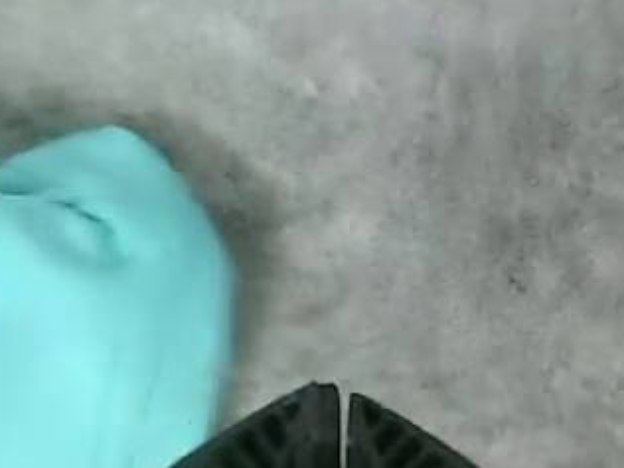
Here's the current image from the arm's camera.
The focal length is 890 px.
[request] ok so pixel (271,465) and pixel (429,391), which one is further away from the camera in this shot
[reply] Pixel (429,391) is deeper.
[request] How far is pixel (200,232) from where the picture was taken? (in centimetres)
[reply] Estimated at 15.9 cm.
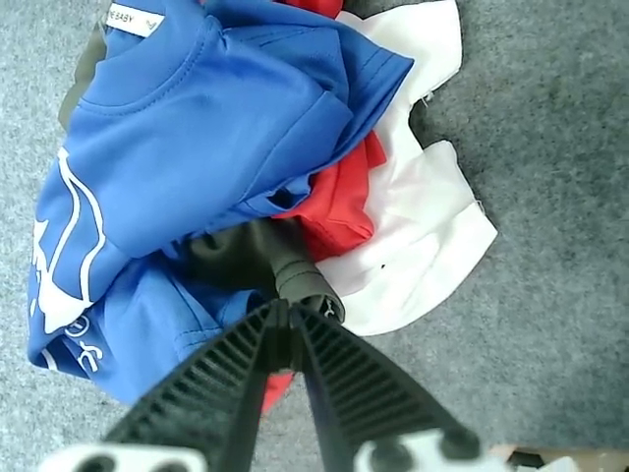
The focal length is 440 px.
[request] ok so pixel (491,76) and pixel (312,270), which one is further away from the camera in this shot
[reply] Pixel (491,76) is deeper.
[request] How far is pixel (571,157) from where the picture was taken? (in centimetres)
[reply] Estimated at 23.3 cm.
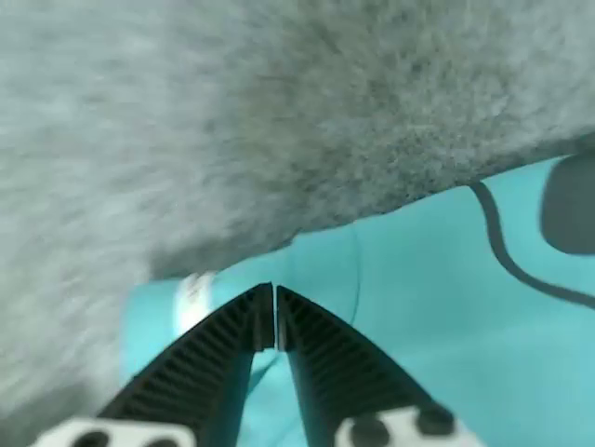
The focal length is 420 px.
[request] ok so pixel (132,24) and pixel (72,399), which one is further away from the camera in this shot
[reply] Pixel (72,399) is deeper.
[request] How far is pixel (96,215) from where the picture was taken? (in centimetres)
[reply] Estimated at 14.8 cm.
